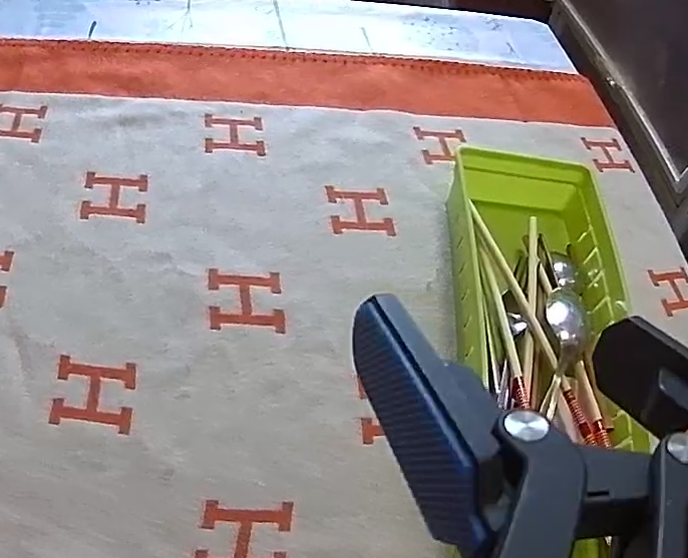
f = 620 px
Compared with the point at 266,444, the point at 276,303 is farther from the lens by 5 cm.
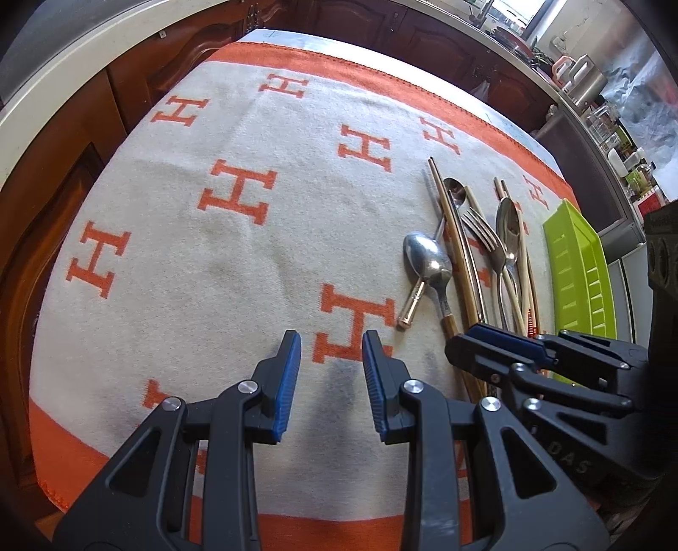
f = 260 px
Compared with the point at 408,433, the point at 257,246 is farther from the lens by 8 cm.
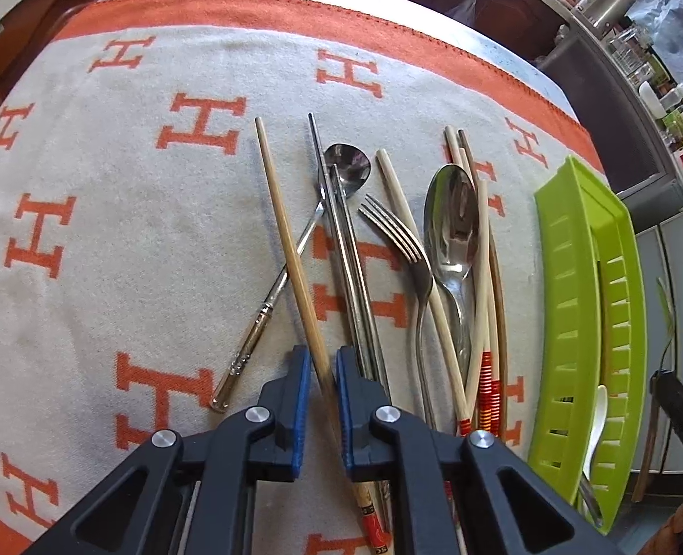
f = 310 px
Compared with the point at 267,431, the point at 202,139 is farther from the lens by 6 cm.
